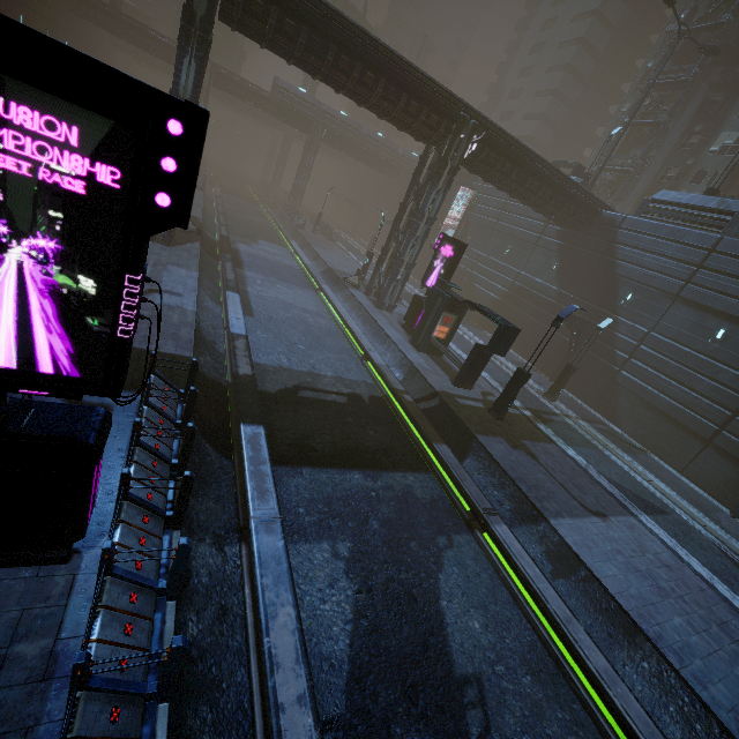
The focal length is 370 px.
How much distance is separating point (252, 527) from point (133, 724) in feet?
11.4

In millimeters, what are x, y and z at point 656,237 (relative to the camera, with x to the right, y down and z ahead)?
(18225, -8397, 23469)

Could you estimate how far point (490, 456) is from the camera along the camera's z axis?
13375mm

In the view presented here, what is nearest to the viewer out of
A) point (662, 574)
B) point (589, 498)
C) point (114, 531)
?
point (114, 531)

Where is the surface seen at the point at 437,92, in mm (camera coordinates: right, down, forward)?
(3565, -14595, 19500)

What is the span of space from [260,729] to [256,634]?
1.23 meters

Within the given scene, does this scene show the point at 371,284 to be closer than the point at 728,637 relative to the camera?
No

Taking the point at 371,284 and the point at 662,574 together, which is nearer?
the point at 662,574

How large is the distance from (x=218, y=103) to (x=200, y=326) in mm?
78398

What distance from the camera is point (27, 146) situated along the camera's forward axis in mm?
3061

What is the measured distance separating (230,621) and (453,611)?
4.89 meters

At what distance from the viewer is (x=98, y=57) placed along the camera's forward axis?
161 ft

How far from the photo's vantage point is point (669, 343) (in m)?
21.7

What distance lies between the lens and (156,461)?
672 centimetres

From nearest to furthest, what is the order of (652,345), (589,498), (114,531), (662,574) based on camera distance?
(114,531), (662,574), (589,498), (652,345)

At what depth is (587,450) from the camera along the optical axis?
17.6m

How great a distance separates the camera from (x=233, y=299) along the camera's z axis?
17.2m

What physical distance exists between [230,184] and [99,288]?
236ft

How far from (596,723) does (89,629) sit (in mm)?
9344

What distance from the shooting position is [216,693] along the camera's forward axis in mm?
5324

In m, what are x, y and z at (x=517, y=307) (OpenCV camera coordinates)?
(12.75, -5.31, 31.75)

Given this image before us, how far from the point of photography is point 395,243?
80.5 ft

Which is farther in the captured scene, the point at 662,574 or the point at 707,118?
the point at 707,118
